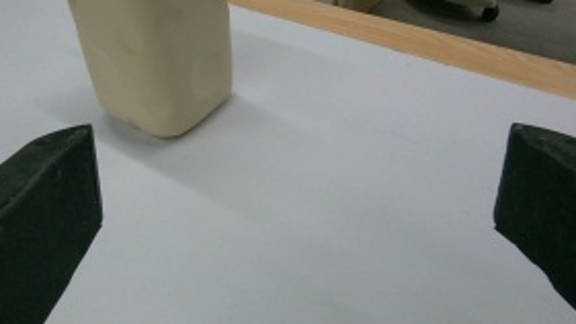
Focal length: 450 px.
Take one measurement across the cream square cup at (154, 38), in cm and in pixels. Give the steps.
Real size ~ 9.7 cm
Edge pixels: (84, 58), (228, 17)
Size in pixels = sqrt((228 - 84)**2 + (58 - 17)**2) = 150 px
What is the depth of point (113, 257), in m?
0.23
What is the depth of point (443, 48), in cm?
43.2
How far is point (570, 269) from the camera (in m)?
0.08
